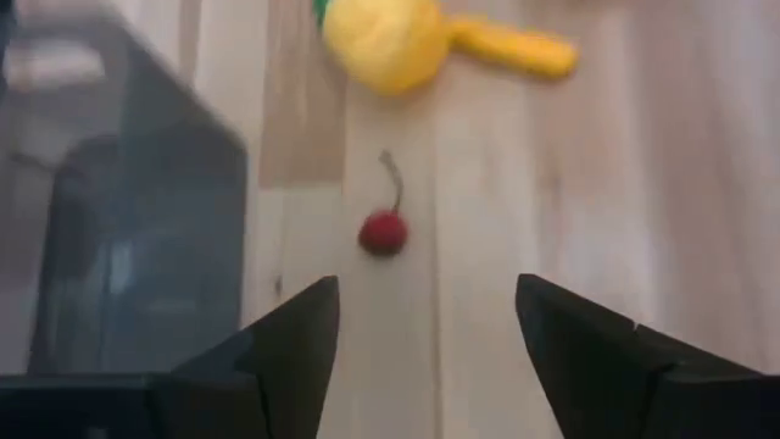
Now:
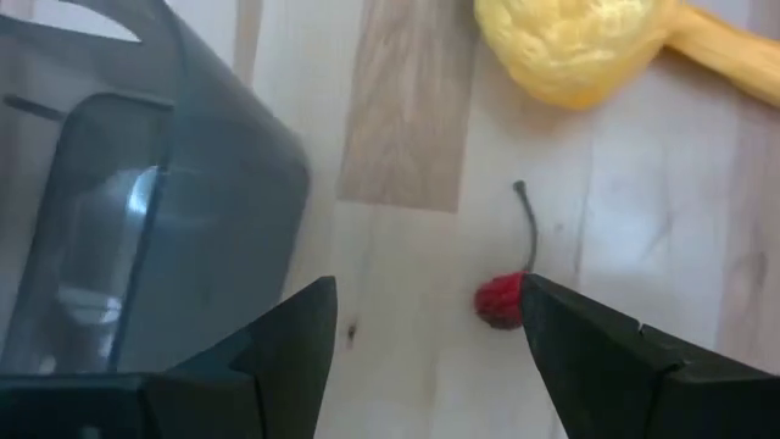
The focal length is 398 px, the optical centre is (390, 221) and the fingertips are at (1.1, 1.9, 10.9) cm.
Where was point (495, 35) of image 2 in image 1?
[339, 51]
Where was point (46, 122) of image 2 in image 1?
[41, 172]
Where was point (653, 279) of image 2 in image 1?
[487, 204]
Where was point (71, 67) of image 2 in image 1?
[58, 117]
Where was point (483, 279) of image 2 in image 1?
[364, 222]
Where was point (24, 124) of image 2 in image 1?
[22, 175]
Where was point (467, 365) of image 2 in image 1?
[363, 292]
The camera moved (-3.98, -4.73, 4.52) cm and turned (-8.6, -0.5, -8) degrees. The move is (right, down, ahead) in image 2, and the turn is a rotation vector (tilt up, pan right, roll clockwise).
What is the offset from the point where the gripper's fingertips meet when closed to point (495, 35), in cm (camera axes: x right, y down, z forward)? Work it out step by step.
In image 1: (339, 51)
Lens distortion: small
Corrected for the turn = (339, 51) rotated by (8.6, 0.5, 8) degrees = (369, -31)
Disparity in x = 369 − 495 = -126 px
Pixels from centre = 369 − 390 = -21 px
Depth = (focal length × move right − pixels from centre × move ahead) / disparity = (398 × (-3.98) − (-21) × 4.52) / (-126) = (-1584.04 − (-94.92)) / (-126) = -1489.12 / (-126) = 11.8 cm
Right of the camera = (x − centre x) × depth / focal length = (495 − 390) × 11.8 / 398 = 3.1 cm
Down from the camera = (y − centre y) × depth / focal length = (35 − 221) × 11.8 / 398 = -5.5 cm
From the fingertips = (right, down, depth) − fingertips = (3.1, -5.5, 11.8) − (1.1, 1.9, 10.9) = (2.0, -7.4, 0.9) cm
Between the fingers? no
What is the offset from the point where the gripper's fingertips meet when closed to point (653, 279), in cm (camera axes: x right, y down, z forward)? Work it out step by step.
In image 1: (487, 204)
Lens distortion: small
Corrected for the turn = (487, 204) rotated by (8.6, 0.5, 8) degrees = (498, 158)
Disparity in x = 498 − 653 = -155 px
Pixels from centre = 498 − 390 = 108 px
Depth = (focal length × move right − pixels from centre × move ahead) / disparity = (398 × (-3.98) − 108 × 4.52) / (-155) = (-1584.04 − 488.16) / (-155) = -2072.2 / (-155) = 13.4 cm
Right of the camera ≈ 9.0 cm
Down from the camera ≈ 2.0 cm
From the fingertips = (right, down, depth) − fingertips = (9.0, 2.0, 13.4) − (1.1, 1.9, 10.9) = (7.9, 0.1, 2.5) cm
Between the fingers? no
